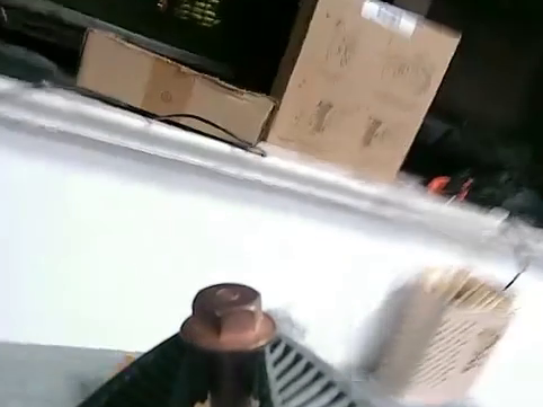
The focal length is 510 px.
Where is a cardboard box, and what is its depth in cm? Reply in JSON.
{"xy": [116, 69], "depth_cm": 54.5}
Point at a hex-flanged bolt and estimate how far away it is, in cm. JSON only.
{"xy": [229, 321], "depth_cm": 11.8}
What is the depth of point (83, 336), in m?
0.564
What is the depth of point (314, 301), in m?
0.657
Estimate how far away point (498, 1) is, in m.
0.816
